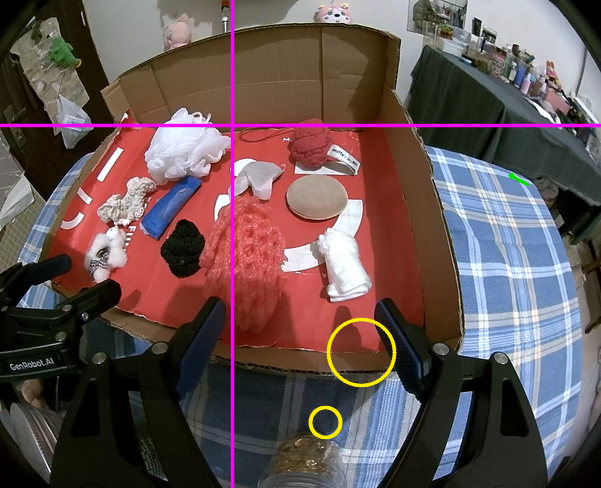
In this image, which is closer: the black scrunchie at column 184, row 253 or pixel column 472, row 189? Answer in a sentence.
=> Between pixel column 472, row 189 and the black scrunchie at column 184, row 253, the nearer to the camera turns out to be the black scrunchie at column 184, row 253.
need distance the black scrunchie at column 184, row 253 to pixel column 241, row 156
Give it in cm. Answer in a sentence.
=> The direct distance between the black scrunchie at column 184, row 253 and pixel column 241, row 156 works out to 14.3 centimeters.
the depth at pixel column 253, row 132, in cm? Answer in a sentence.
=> From where the picture was taken, pixel column 253, row 132 is about 27.7 centimeters away.
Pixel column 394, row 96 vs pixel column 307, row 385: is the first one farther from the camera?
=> yes
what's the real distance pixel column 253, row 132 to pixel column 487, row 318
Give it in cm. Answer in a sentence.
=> The Euclidean distance from pixel column 253, row 132 to pixel column 487, row 318 measures 33.3 centimeters.
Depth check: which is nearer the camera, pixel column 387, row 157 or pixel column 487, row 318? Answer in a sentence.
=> Comparing pixel column 387, row 157 and pixel column 487, row 318, the smaller distance from the camera belongs to pixel column 487, row 318.
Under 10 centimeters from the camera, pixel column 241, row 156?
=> no
